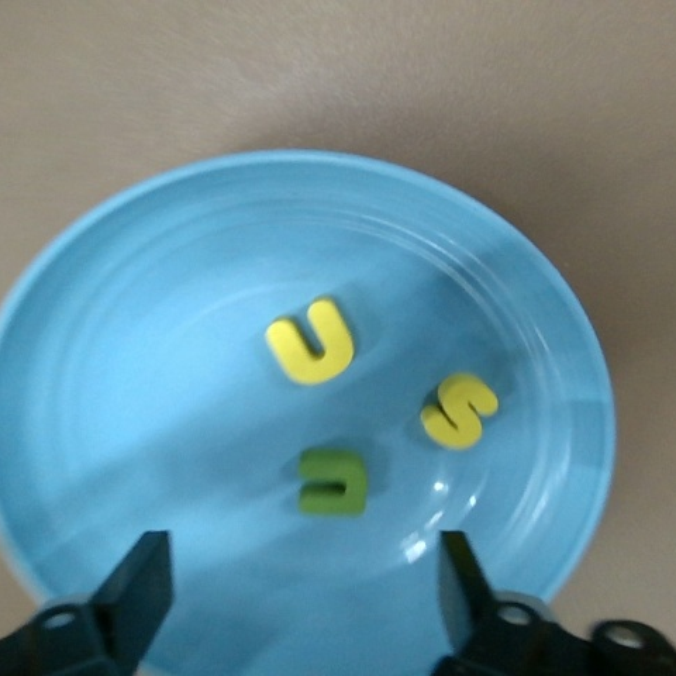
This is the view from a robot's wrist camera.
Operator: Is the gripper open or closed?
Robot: The gripper is open.
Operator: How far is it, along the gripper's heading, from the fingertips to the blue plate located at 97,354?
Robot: ~0.010 m
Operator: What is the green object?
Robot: It is a letter-shaped piece that resembles a U lying on its side.
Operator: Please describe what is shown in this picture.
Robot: A robotic gripper is positioned over a round blue plate holding two yellow letters and one green letter, all resting on a plain brownish surface.
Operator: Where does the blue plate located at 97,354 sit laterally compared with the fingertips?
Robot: left 0.065 m
